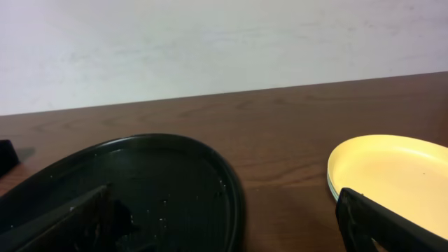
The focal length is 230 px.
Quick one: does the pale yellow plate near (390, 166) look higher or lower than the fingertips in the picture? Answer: higher
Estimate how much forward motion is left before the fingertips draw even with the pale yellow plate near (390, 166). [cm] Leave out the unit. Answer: 18.6
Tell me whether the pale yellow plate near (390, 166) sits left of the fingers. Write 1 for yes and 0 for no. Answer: 0
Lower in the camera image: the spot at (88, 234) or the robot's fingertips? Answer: the spot at (88, 234)
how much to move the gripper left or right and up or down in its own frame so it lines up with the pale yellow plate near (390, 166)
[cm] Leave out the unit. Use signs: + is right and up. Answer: [23.0, -10.9]
